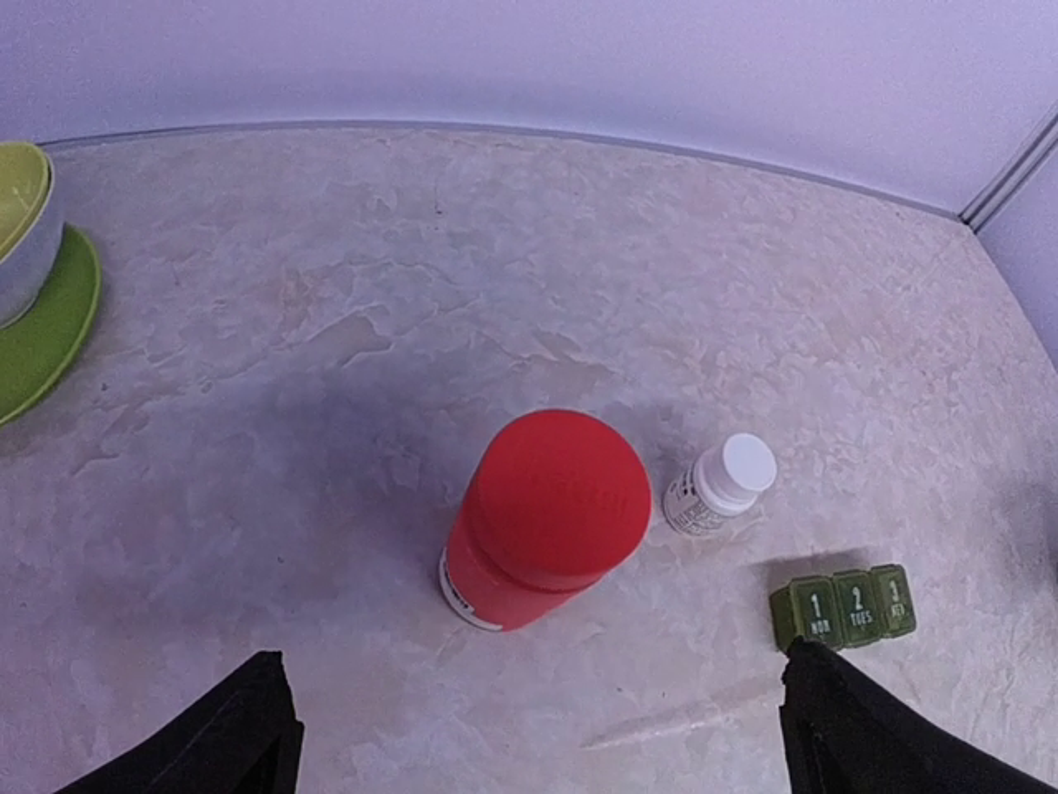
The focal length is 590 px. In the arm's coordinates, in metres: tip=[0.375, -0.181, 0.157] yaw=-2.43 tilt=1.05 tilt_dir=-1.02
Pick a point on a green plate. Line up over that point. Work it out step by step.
Green plate: pixel (42, 343)
Spot straight below the gripper: (443, 711)
Gap right in the picture ~ -0.235 m
Gap up in the picture ~ 0.149 m
Picture right, in the arm's axes = (cos(yaw), sin(yaw)) = (cos(-2.43), sin(-2.43)) = (-0.757, -0.653)
Picture up, in the arm's axes = (-sin(yaw), cos(yaw)) = (0.653, -0.757)
Move = gap right * picture right + gap up * picture up = -0.235 * (-0.757, -0.653) + 0.149 * (0.653, -0.757) = (0.275, 0.041) m
Target = tip + move = (0.375, -0.181) + (0.275, 0.041) = (0.650, -0.140) m
Distance to move = sqrt(0.275**2 + 0.041**2) = 0.278 m
Lined up already (within 0.02 m)? 0.278 >= 0.02, so no
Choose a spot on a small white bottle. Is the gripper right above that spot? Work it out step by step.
Small white bottle: pixel (733, 472)
Spot straight below the gripper: (443, 711)
Gap right in the picture ~ 0.112 m
Gap up in the picture ~ 0.093 m
Picture right, in the arm's axes = (cos(yaw), sin(yaw)) = (cos(-2.43), sin(-2.43)) = (-0.757, -0.653)
Picture up, in the arm's axes = (-sin(yaw), cos(yaw)) = (0.653, -0.757)
Move = gap right * picture right + gap up * picture up = 0.112 * (-0.757, -0.653) + 0.093 * (0.653, -0.757) = (-0.024, -0.144) m
Target = tip + move = (0.375, -0.181) + (-0.024, -0.144) = (0.351, -0.325) m
Distance to move = sqrt((-0.024)**2 + (-0.144)**2) = 0.146 m
Lined up (within 0.02 m)? 0.146 >= 0.02, so no
